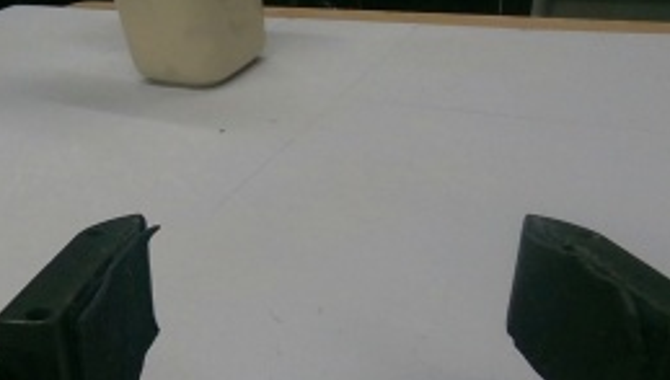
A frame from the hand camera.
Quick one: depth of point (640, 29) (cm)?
Maybe 43.6 cm.

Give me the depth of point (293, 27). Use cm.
It's 48.9 cm away.

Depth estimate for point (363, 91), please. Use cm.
I'd estimate 35.8 cm.

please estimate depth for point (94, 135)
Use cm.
Looks like 33.4 cm.

